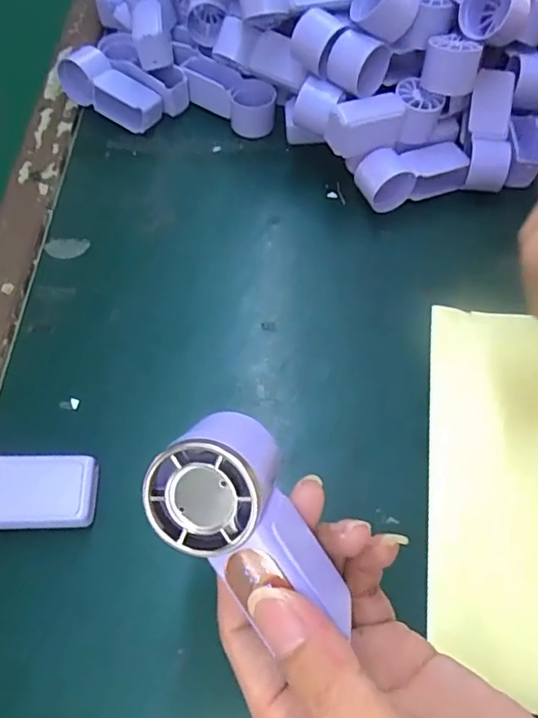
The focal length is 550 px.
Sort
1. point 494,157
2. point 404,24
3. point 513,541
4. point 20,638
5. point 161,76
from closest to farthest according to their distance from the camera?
point 20,638, point 513,541, point 404,24, point 494,157, point 161,76

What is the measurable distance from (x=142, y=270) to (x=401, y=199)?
0.210 m

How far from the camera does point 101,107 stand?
486mm

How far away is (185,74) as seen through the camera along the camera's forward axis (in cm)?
48.1

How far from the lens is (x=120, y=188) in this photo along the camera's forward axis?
458 mm

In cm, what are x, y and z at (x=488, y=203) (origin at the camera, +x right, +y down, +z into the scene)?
(18.2, -12.9, 45.8)

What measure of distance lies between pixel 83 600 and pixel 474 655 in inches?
8.96

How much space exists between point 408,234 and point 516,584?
0.867 feet

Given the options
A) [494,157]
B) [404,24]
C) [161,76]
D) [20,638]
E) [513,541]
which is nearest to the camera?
[20,638]

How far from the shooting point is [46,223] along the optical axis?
437mm

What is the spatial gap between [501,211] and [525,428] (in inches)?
7.38

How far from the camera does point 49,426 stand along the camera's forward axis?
0.359 meters

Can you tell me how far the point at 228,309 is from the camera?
407mm

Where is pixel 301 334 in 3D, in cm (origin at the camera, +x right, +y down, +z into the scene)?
(2.3, -1.8, 39.5)

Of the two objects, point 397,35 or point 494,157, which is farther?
point 494,157

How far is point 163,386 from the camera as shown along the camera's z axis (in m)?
0.371

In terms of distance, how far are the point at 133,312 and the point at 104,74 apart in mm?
230

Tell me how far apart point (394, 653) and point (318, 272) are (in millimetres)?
270

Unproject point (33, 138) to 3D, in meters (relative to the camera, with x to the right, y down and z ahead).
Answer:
(-0.205, -0.192, 0.481)

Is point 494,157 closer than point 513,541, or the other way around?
point 513,541

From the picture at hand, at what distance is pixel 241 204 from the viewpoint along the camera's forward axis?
0.455m

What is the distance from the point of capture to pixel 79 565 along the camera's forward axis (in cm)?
31.9
